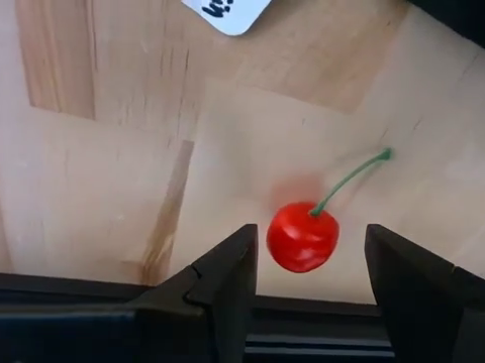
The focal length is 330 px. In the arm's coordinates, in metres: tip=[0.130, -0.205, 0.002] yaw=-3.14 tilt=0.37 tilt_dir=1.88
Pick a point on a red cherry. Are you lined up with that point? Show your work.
Red cherry: at (302, 232)
Where the gripper would land: (316, 232)
Error right in the image ≈ -0.005 m
Error up in the image ≈ 0.001 m
Image right, in the arm's axes = (cos(yaw), sin(yaw)) = (cos(-3.14), sin(-3.14)) = (-1.000, -0.002)
Image up, in the arm's axes = (-sin(yaw), cos(yaw)) = (0.002, -1.000)
Move = error right × image right + error up × image up = -0.005 × (-1.000, -0.002) + 0.001 × (0.002, -1.000) = (0.005, -0.001) m
New position = tip + move = (0.130, -0.205) + (0.005, -0.001) = (0.135, -0.206) m
Length of the move = √(0.005² + (-0.001)²) = 0.005 m
Lined up (within 0.02 m)? 0.005 < 0.02, so yes
